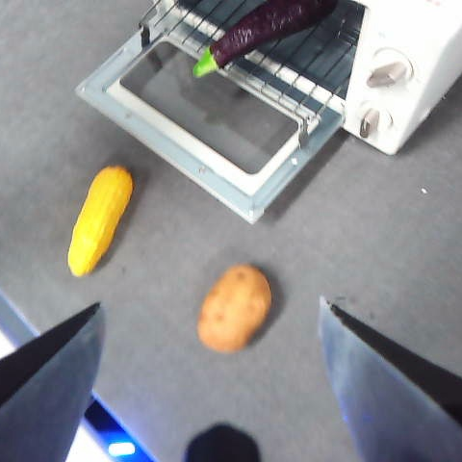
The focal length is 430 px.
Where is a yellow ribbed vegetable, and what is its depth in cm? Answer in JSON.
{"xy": [100, 218], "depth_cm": 49.0}
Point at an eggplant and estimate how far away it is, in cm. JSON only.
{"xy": [267, 23], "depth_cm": 44.8}
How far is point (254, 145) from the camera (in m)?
0.54
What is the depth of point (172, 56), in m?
0.60
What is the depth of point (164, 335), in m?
0.47
